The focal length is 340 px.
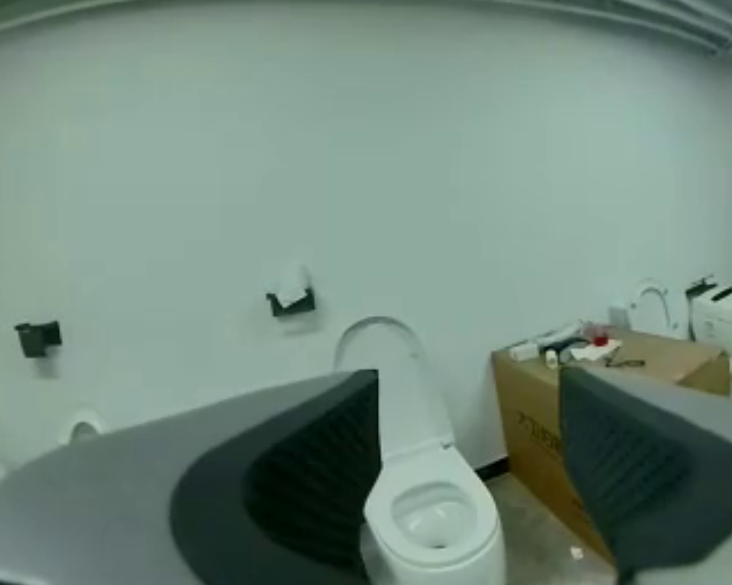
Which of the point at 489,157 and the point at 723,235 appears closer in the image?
the point at 489,157

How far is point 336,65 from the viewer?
4.605 feet

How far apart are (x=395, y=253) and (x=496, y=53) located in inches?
47.87

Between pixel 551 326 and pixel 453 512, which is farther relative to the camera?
pixel 551 326

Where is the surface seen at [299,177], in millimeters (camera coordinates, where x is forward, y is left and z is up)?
(1446, 294, 469)

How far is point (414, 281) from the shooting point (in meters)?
1.534

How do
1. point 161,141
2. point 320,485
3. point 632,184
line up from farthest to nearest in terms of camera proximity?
point 632,184 → point 161,141 → point 320,485

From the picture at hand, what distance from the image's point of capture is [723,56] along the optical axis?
1625 millimetres

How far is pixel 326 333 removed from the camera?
1.523 m

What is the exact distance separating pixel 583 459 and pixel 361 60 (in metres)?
1.736

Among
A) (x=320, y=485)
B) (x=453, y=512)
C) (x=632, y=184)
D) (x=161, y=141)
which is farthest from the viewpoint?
(x=632, y=184)

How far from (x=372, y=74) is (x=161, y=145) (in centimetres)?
98.3

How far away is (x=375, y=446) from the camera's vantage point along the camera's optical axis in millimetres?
112

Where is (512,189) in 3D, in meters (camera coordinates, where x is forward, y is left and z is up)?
(1.539, -0.708, 0.495)

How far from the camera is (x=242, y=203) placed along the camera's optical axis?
1436 mm

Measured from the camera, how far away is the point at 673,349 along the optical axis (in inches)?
39.86

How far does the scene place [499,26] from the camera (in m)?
1.448

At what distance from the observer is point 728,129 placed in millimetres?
1737

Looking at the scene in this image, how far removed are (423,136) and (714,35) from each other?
3.040 meters

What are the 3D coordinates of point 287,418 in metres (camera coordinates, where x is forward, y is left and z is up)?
(0.085, 0.019, -0.029)

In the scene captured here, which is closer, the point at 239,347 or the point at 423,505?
the point at 423,505

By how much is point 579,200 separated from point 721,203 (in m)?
1.651

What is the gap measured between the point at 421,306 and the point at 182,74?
1482mm
